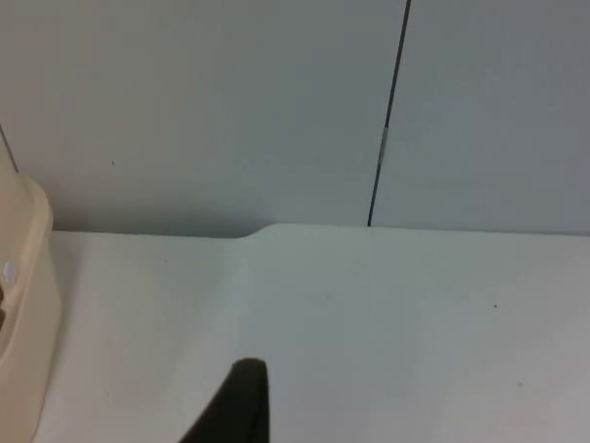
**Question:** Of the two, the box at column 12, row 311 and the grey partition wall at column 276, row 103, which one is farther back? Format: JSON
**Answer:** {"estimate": "grey partition wall"}

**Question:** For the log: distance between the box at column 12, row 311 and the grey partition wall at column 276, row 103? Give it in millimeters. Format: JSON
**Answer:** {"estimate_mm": 299}

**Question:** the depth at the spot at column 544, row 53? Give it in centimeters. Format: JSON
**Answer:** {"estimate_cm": 53.5}

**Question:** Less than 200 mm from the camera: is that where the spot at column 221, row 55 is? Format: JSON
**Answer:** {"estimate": false}

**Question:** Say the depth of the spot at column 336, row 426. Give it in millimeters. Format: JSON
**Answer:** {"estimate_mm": 529}

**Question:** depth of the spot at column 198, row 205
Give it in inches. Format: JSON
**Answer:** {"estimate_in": 27.4}

